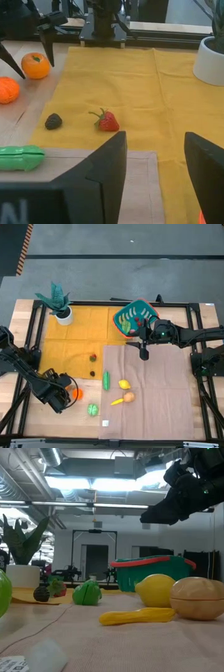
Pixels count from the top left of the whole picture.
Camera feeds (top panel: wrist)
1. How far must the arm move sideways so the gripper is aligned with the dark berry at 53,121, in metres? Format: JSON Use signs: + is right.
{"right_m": -0.136}
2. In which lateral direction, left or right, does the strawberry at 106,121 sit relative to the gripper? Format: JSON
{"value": "left"}
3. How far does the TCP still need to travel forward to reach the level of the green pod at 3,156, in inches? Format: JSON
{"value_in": 4.9}
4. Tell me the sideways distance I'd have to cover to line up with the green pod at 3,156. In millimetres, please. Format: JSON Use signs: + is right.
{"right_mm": -175}
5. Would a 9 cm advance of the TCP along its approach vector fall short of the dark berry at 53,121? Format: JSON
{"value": true}
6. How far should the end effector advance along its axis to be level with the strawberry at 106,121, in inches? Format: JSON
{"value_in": 7.8}
